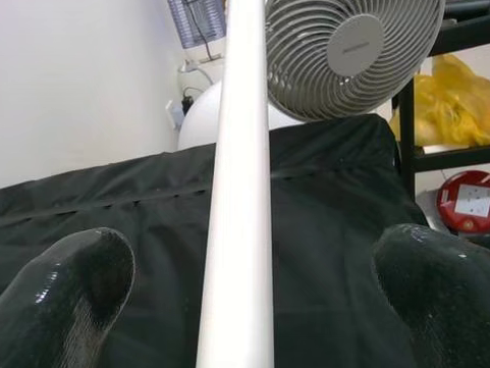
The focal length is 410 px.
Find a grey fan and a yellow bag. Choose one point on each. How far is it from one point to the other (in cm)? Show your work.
Grey fan: at (358, 40), depth ≈ 48.9 cm
Yellow bag: at (458, 102), depth ≈ 92.5 cm
Gap across the image ≈ 38.2 cm
Depth gap = 92.5 - 48.9 = 43.6 cm
Distance = sqrt(gap across the image^2 + depth gap^2) = sqrt(38.2^2 + 43.6^2) = 58.0 cm
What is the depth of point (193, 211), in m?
0.44
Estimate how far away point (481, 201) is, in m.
1.05
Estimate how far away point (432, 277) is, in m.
0.08
